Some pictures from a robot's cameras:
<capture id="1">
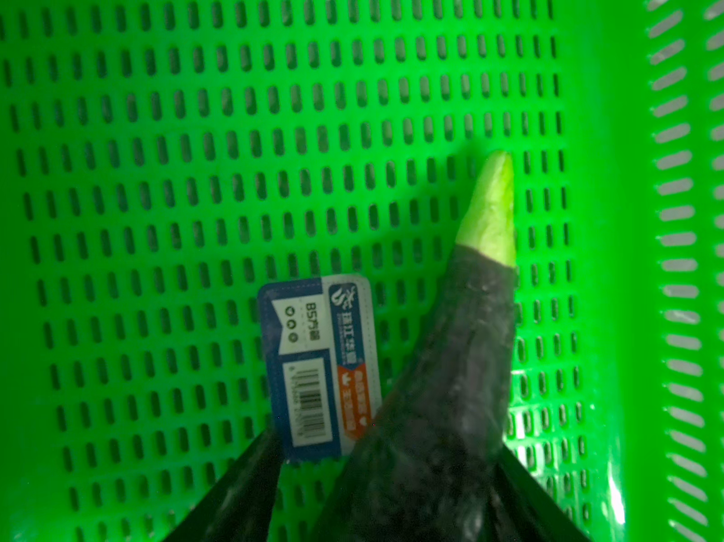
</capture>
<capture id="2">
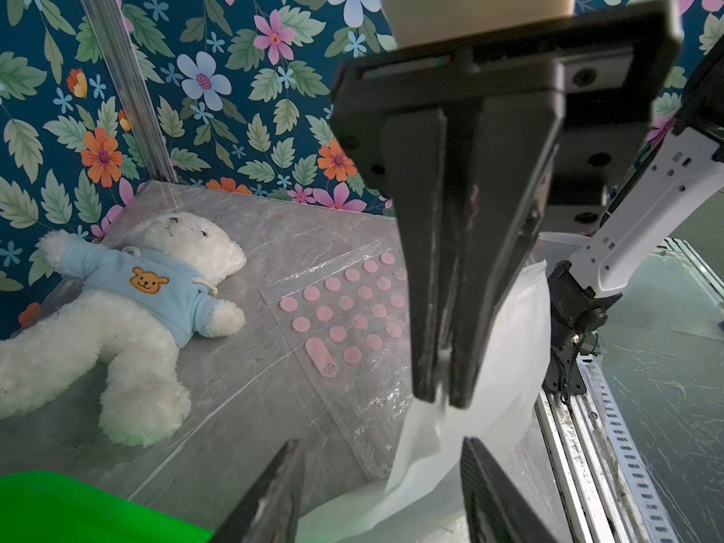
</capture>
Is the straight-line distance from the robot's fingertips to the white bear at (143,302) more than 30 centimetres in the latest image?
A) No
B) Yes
B
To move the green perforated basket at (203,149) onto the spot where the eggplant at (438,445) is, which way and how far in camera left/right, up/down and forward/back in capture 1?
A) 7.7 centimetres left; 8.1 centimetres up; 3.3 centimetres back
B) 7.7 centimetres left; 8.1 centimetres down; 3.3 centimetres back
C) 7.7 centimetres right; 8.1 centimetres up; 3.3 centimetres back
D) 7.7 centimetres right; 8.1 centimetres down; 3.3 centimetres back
D
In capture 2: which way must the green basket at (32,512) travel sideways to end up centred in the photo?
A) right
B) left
A
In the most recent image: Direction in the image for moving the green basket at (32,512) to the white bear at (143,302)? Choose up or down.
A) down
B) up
B
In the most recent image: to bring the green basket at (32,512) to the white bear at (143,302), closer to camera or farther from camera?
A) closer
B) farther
B
